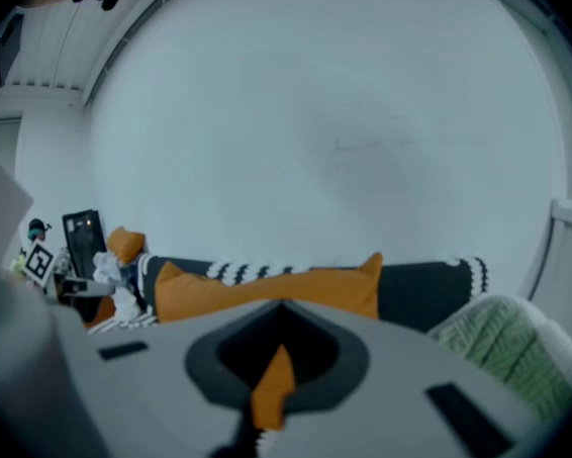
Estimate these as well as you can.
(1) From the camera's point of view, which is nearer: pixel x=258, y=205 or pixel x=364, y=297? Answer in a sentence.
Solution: I'd say pixel x=364, y=297.
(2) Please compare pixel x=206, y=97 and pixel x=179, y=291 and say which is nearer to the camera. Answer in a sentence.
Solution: Pixel x=179, y=291 is in front.
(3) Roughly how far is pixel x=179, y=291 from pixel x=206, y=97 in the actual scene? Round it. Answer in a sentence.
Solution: That's roughly 0.58 meters.
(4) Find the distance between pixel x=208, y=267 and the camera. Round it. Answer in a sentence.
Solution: I'd estimate 0.45 meters.
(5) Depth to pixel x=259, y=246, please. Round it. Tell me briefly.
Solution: Close to 0.43 meters.
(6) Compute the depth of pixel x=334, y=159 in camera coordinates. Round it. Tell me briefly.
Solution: 0.33 meters, roughly.
